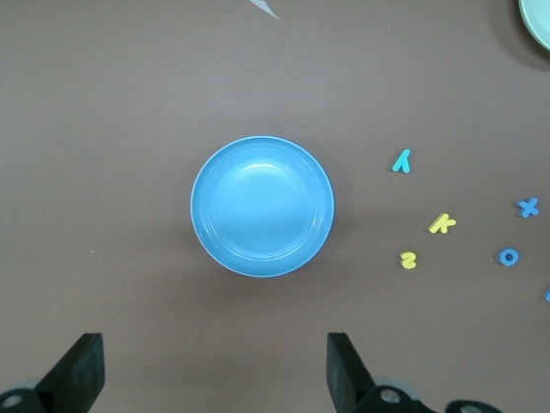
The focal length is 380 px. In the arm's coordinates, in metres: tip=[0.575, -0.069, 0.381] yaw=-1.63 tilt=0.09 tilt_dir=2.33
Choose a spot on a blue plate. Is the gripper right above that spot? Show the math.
Blue plate: at (262, 204)
Going straight down, the gripper lands at: (250, 200)
Gap right in the image ≈ 0.016 m
Gap up in the image ≈ -0.006 m
Image right, in the arm's axes = (cos(yaw), sin(yaw)) = (cos(-1.63), sin(-1.63)) = (-0.059, -0.998)
Image up, in the arm's axes = (-sin(yaw), cos(yaw)) = (0.998, -0.059)
Move = gap right * image right + gap up * image up = 0.016 * (-0.059, -0.998) + (-0.006) * (0.998, -0.059) = (-0.007, -0.016) m
Target = tip + move = (0.575, -0.069) + (-0.007, -0.016) = (0.568, -0.085) m
Length of the move = sqrt((-0.007)^2 + (-0.016)^2) = 0.017 m
Lined up (within 0.02 m)? 0.017 < 0.02, so yes
